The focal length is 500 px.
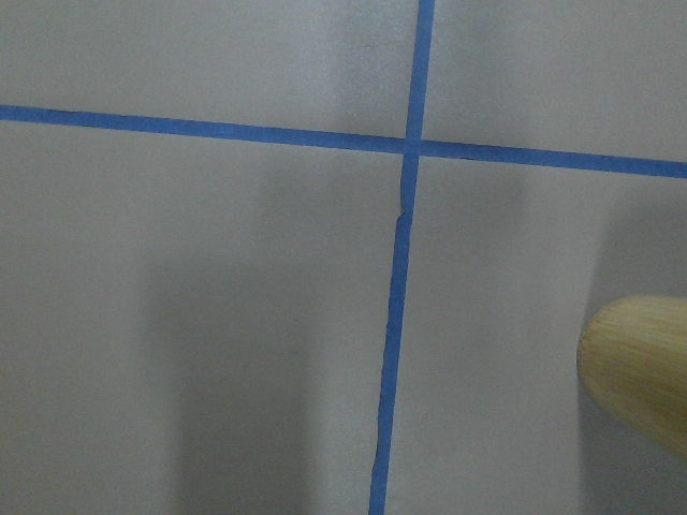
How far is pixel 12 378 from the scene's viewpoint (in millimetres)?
329

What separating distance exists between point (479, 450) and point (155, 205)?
0.864 ft

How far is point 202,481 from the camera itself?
32.6 centimetres

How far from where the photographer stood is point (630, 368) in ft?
0.859

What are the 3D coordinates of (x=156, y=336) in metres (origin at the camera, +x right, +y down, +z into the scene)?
(-0.124, 0.053, 0.325)

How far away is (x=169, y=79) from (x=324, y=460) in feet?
0.880

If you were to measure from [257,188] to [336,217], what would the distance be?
0.055m

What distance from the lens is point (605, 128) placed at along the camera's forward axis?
315 mm

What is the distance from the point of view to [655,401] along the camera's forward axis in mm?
239

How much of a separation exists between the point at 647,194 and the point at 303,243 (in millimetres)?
221

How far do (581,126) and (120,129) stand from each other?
297 mm

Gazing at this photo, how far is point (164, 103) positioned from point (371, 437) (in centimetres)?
25.6

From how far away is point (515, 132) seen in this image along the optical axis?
0.316 m

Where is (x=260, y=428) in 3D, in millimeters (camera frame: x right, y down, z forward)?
(-55, 113, 324)

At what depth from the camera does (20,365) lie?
32.8 cm

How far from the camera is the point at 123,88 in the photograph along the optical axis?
32.4cm

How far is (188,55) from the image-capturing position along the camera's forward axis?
0.323 metres

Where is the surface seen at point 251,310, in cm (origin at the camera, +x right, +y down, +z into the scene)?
(-6.1, 3.6, 32.4)
